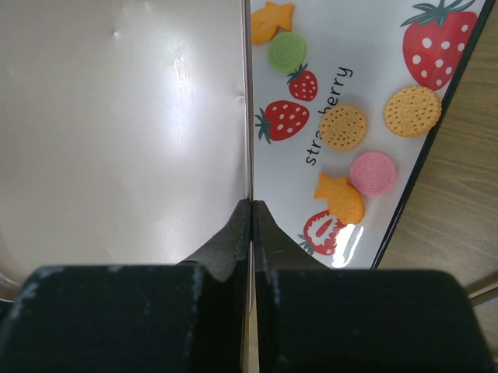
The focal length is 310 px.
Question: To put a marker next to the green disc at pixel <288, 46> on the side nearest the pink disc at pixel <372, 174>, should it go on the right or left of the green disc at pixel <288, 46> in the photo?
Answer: right

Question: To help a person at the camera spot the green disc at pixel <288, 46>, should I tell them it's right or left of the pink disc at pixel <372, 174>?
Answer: left

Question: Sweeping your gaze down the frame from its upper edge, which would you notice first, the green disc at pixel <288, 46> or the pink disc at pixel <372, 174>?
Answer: the green disc

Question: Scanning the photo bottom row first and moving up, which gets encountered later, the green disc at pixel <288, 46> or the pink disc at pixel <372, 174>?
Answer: the green disc

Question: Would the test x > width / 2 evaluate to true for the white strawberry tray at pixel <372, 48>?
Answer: yes

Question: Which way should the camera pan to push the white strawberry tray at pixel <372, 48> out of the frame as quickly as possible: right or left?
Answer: left

